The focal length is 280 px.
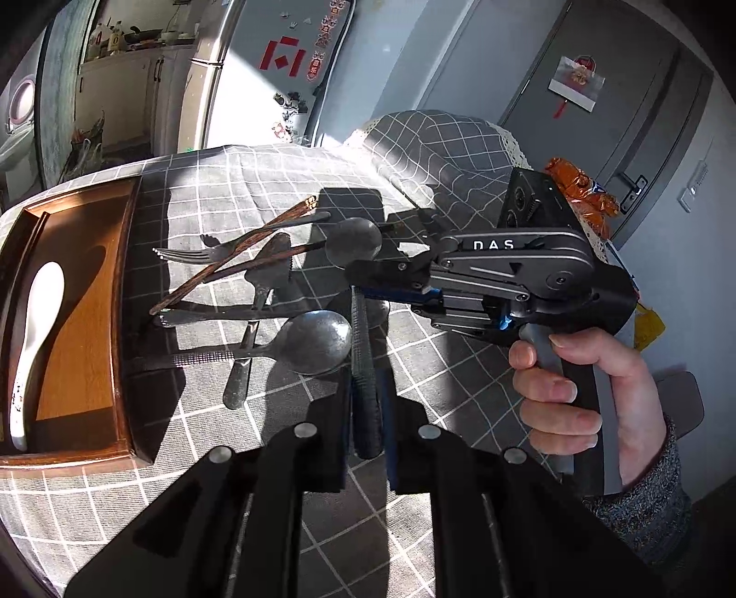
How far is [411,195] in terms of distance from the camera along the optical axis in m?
0.389

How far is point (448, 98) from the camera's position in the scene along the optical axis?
2.613 feet

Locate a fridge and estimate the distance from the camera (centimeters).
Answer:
[276,69], 59.0 centimeters

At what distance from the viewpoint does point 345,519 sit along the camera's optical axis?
125 millimetres

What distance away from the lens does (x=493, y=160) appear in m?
0.414

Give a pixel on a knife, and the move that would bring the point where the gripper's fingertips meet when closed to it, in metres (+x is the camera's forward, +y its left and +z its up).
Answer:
(267, 281), offset (0.087, 0.078, 0.053)

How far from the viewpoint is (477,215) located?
328mm

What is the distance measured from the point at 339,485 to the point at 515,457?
0.160ft

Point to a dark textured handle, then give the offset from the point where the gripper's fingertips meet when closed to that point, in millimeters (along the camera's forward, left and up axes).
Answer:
[364, 368], offset (-1, 0, 5)

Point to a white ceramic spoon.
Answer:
(35, 331)

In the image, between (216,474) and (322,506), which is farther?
(322,506)

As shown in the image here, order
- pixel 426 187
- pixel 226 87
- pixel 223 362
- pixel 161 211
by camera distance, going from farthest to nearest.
1. pixel 226 87
2. pixel 426 187
3. pixel 161 211
4. pixel 223 362

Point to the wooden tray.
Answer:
(88, 337)

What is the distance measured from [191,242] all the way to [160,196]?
9.9 centimetres

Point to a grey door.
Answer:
(632,92)

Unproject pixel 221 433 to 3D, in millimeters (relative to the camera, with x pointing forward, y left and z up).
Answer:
(134, 82, -73)

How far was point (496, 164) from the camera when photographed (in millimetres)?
416

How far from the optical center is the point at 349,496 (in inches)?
5.35

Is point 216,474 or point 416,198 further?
point 416,198

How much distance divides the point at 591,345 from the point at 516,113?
1529 millimetres

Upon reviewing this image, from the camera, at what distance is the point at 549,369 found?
0.131 m

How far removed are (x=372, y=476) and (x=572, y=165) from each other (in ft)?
1.818

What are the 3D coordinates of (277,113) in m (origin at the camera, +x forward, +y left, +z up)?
(0.725, 0.283, 0.614)
